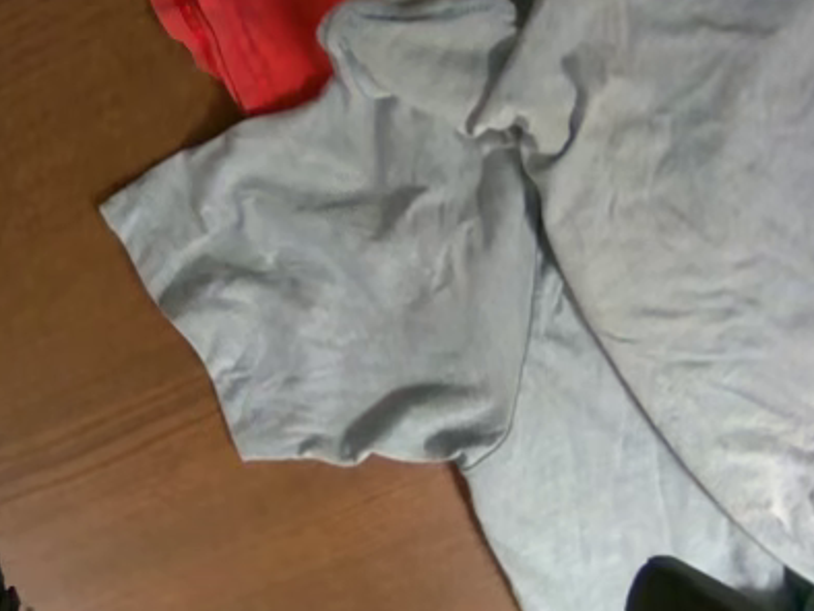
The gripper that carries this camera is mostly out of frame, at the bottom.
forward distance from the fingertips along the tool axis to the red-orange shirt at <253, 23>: 8.9 in
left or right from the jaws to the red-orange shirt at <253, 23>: Left
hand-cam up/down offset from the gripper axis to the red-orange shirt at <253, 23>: Up: 3.0 in
